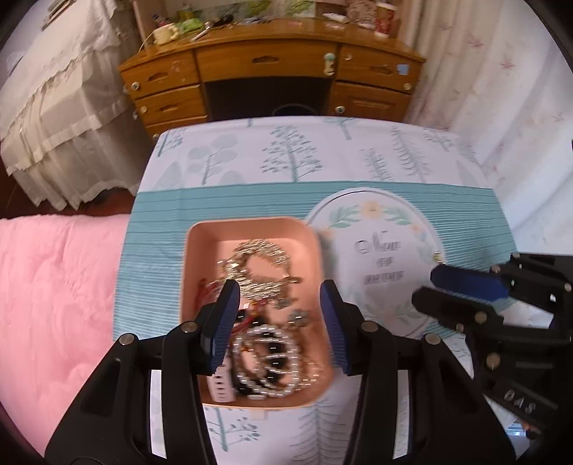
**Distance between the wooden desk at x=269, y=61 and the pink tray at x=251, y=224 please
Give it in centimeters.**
Somewhere around 67.7 centimeters.

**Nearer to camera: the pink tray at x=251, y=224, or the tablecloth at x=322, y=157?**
It's the pink tray.

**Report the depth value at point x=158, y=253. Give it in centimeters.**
Approximately 24.0 centimeters.

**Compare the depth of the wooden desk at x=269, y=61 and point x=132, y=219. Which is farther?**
The wooden desk at x=269, y=61 is deeper.

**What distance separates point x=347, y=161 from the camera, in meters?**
The depth is 0.305 meters.

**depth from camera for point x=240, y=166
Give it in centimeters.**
30.1 centimeters or so.

